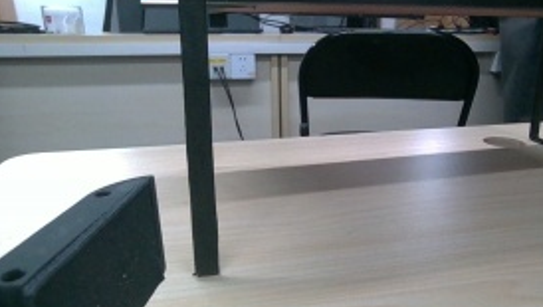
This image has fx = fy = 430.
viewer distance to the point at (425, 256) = 27.6cm
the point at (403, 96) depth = 104.7cm
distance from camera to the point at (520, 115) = 138.5cm
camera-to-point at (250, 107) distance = 155.0cm
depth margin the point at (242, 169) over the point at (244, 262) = 17.0cm
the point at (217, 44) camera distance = 146.9cm
